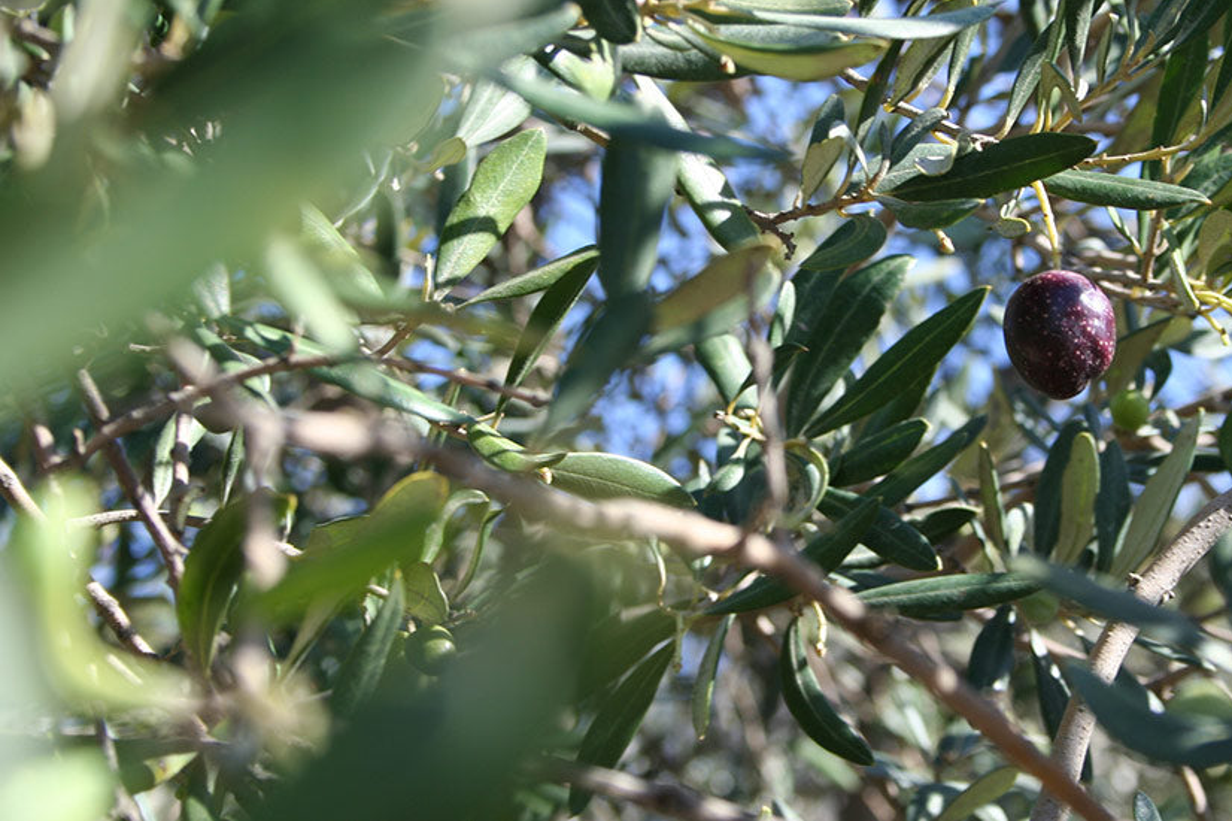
The direct distance between the ripe purple olive at (1059, 332) and the surface at (330, 81) works out to 18.6 cm.
The direct distance between the surface at (398, 70) and the surface at (1193, 63) works out to 19.7 cm.
As for the ripe purple olive at (1059, 332) and the surface at (12, 347), the farther away is the ripe purple olive at (1059, 332).
The surface at (1193, 63) is more remote from the camera than the surface at (330, 81) by 14.7 cm.
